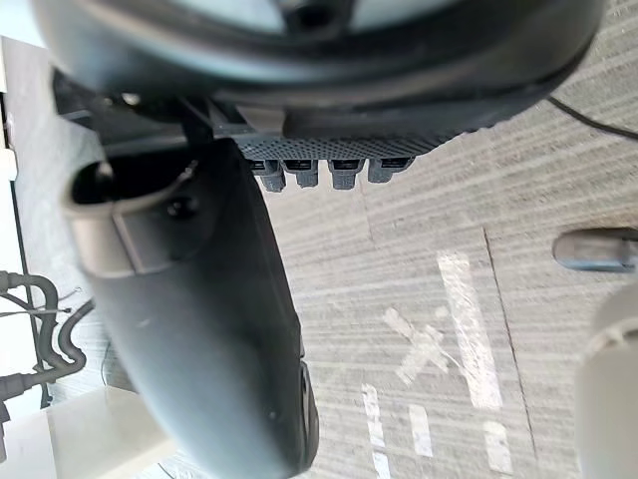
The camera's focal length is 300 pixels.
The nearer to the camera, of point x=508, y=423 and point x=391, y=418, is point x=508, y=423.
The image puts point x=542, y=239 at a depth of 48.4 cm.
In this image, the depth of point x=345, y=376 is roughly 77.3 cm.
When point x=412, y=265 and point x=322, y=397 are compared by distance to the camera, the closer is point x=412, y=265.
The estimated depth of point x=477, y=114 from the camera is 6.1 cm.
